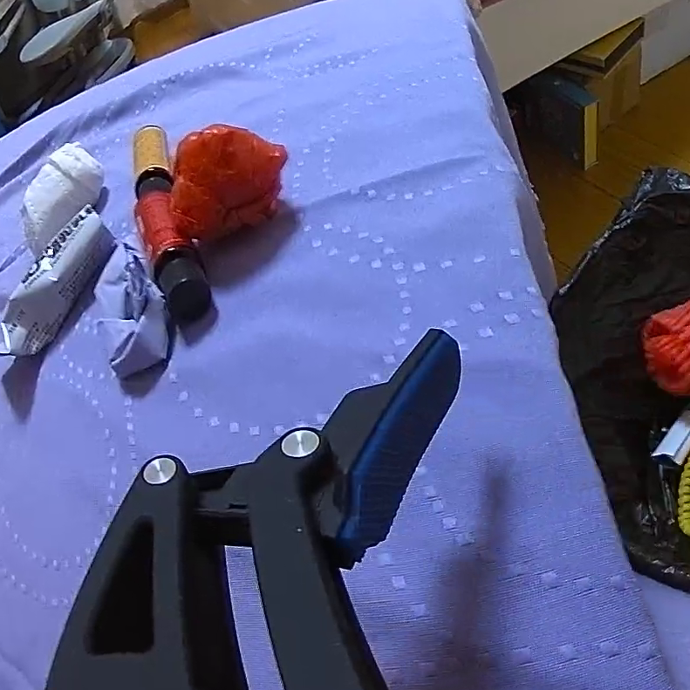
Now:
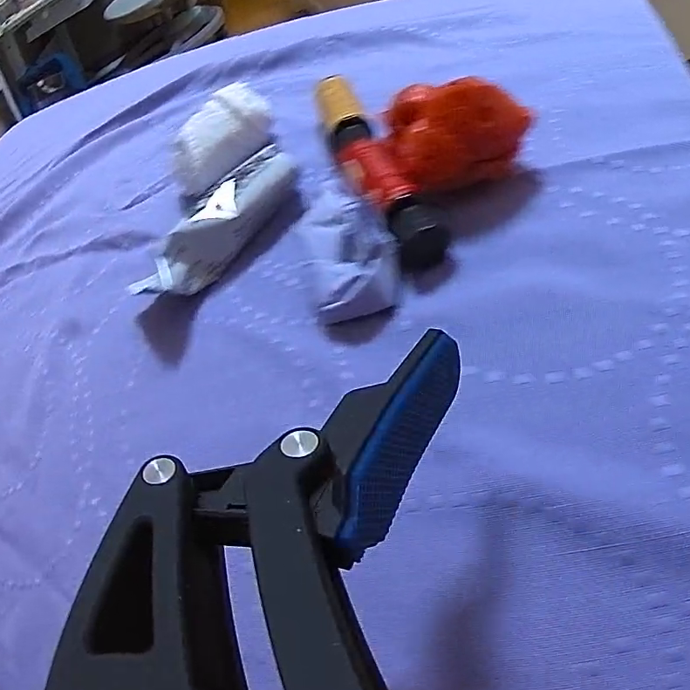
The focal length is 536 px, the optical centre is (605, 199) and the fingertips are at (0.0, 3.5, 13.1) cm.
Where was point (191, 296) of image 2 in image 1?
[34, 356]
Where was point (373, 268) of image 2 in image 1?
[140, 325]
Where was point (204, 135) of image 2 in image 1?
[41, 199]
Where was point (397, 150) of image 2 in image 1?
[170, 203]
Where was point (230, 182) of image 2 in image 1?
[52, 246]
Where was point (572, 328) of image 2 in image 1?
[297, 379]
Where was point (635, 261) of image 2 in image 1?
[367, 303]
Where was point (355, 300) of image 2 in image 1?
[128, 357]
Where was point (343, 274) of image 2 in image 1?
[123, 331]
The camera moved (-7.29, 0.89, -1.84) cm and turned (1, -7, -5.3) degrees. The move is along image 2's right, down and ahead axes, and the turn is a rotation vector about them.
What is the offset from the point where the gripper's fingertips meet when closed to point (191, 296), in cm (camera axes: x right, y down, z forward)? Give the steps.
Same point in image 1: (34, 356)
Lens distortion: too large to triangulate
Depth by eye ~ 17.8 cm
Right of the camera ~ -17.9 cm
Down from the camera ~ 4.2 cm
Offset = (right, down, depth) - fingertips = (-17.9, 4.2, 17.8) - (0.0, 3.5, 13.1) = (-17.9, 0.7, 4.7) cm
If I closed now, would that point be between the fingertips? no
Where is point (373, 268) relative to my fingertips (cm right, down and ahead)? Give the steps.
Same point in image 1: (140, 325)
Lens distortion: too large to triangulate
Depth by eye ~ 17.2 cm
Right of the camera ~ -8.0 cm
Down from the camera ~ 2.4 cm
Offset = (right, down, depth) - fingertips = (-8.0, 2.4, 17.2) - (0.0, 3.5, 13.1) = (-8.0, -1.1, 4.1) cm
If I closed now, would that point be between the fingertips? no
